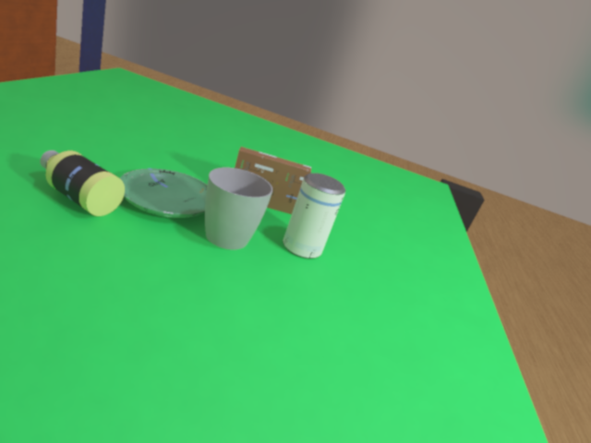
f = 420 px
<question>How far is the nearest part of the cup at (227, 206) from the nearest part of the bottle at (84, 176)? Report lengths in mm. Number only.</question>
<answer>118</answer>
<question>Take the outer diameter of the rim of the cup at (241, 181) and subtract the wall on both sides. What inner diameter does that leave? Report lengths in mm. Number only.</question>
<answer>89</answer>
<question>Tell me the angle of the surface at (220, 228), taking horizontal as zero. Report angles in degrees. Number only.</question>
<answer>79</answer>
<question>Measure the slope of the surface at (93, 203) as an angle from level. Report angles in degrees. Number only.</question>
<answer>90</answer>
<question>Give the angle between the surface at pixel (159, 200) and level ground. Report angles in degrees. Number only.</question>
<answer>0</answer>
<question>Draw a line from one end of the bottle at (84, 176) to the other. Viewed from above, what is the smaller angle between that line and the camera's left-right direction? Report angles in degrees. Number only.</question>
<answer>31</answer>
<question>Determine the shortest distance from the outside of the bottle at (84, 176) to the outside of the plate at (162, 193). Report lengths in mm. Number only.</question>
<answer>5</answer>
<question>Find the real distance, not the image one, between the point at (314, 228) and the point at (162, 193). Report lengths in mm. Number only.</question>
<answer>263</answer>
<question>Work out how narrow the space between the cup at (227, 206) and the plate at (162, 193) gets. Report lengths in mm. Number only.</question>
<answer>13</answer>
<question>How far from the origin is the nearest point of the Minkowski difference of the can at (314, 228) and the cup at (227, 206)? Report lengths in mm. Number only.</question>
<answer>44</answer>
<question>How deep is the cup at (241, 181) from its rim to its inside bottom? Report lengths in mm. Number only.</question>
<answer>92</answer>
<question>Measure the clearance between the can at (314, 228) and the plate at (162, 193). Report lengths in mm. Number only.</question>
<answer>124</answer>
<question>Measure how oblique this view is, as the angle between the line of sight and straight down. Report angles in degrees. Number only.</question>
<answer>64</answer>
